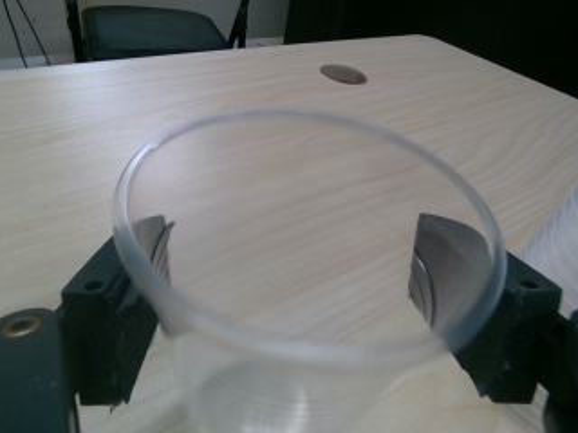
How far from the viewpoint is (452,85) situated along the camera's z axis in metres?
0.441

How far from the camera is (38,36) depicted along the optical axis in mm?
1081

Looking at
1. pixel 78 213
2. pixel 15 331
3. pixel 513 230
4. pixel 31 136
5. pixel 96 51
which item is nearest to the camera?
pixel 15 331

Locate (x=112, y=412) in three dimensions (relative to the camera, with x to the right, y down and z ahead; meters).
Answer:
(-0.060, 0.066, 0.126)

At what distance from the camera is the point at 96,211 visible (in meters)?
0.191

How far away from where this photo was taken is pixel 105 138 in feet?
0.790

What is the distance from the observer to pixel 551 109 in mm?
441

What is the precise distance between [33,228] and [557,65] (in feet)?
3.303

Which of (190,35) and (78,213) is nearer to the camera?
(78,213)

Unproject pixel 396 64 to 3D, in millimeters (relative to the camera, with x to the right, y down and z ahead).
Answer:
(122, -176, 461)

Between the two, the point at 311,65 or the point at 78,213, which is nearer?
the point at 78,213

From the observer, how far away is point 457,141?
33.7 centimetres

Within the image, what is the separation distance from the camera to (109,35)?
0.943 meters

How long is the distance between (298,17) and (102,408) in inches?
55.68

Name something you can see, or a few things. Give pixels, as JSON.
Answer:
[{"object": "single clear plastic cup", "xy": [304, 262]}]

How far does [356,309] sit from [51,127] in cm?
21.6

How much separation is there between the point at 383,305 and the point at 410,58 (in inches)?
15.53

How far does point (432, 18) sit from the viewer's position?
108.4 centimetres
